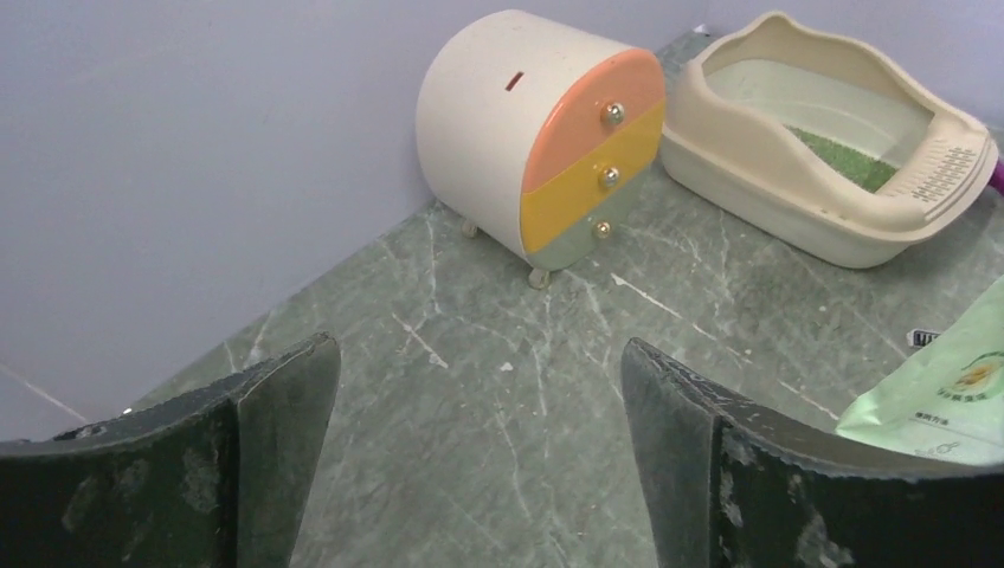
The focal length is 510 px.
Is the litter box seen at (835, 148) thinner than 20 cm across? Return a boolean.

false

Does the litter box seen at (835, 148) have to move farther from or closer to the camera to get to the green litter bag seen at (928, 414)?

closer

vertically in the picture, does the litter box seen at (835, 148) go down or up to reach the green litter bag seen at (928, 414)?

down

